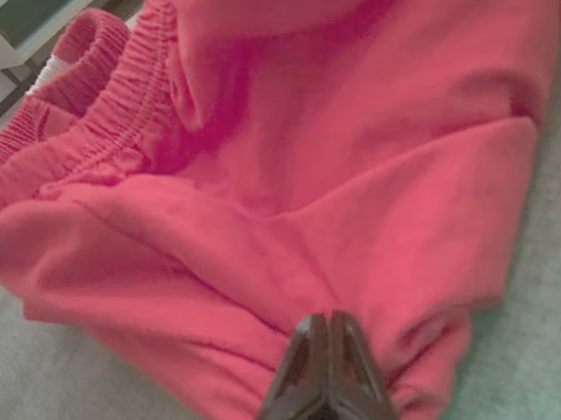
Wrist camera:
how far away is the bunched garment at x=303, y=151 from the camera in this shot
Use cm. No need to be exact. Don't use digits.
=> thirteen centimetres
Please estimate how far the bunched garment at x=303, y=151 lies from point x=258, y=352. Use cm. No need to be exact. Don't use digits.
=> six centimetres
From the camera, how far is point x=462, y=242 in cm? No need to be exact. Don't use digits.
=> nine centimetres
